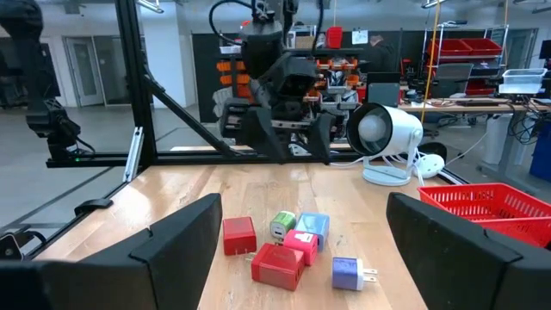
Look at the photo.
- Do you know how far the fingertips are from the red plug block at (239, 236)? Round it.
- 29 centimetres
- In which lateral direction, left or right, does the blue block at (312, 223) sit relative to the gripper?
- right
- What depth does the camera see the blue block at (312, 223) at? Round it.
- 41 centimetres
